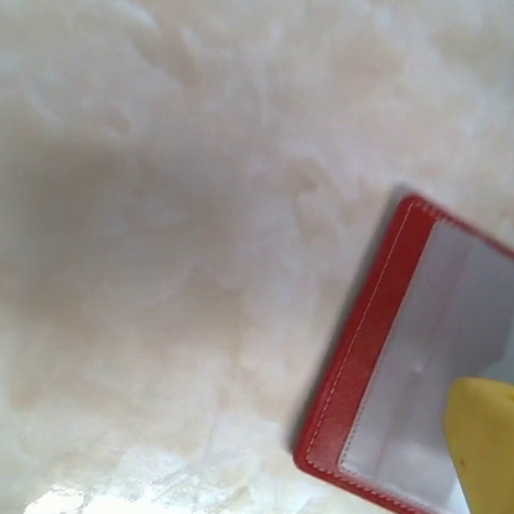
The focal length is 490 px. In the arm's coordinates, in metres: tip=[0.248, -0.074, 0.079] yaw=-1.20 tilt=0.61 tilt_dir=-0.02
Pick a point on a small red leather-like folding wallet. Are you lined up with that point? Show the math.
Small red leather-like folding wallet: pixel (451, 306)
Where the gripper would land, going straight down: (163, 346)
Offset right in the picture ≈ 0.109 m
Offset up in the picture ≈ 0.011 m
Picture right, in the arm's axes = (cos(yaw), sin(yaw)) = (cos(-1.20), sin(-1.20)) = (0.362, -0.932)
Picture up, in the arm's axes = (-sin(yaw), cos(yaw)) = (0.932, 0.362)
Move = offset right * picture right + offset up * picture up = 0.109 * (0.362, -0.932) + 0.011 * (0.932, 0.362) = (0.050, -0.098) m
New position = tip + move = (0.248, -0.074) + (0.050, -0.098) = (0.298, -0.172) m
Distance to move = sqrt(0.050^2 + (-0.098)^2) = 0.110 m
Lined up (within 0.02 m)? 0.110 >= 0.02, so no
